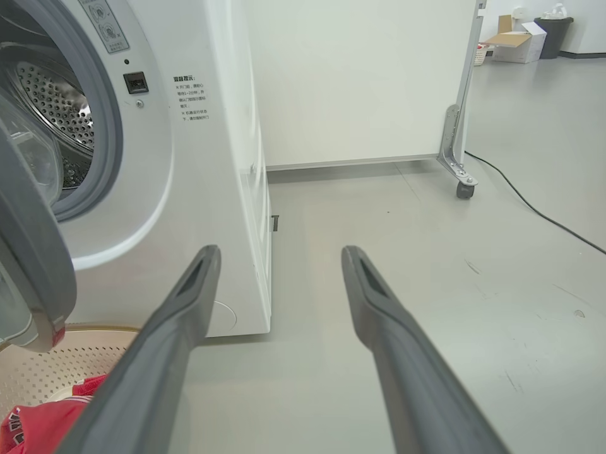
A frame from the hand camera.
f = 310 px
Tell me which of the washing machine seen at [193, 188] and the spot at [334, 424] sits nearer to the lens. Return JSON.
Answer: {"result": "washing machine seen at [193, 188]"}
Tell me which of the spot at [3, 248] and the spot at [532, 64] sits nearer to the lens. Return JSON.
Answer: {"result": "spot at [3, 248]"}
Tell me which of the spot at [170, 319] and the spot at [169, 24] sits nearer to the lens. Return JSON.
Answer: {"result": "spot at [170, 319]"}
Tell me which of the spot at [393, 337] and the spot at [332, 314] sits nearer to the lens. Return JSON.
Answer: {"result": "spot at [393, 337]"}
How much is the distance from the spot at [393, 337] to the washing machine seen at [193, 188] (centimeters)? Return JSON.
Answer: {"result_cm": 35.3}
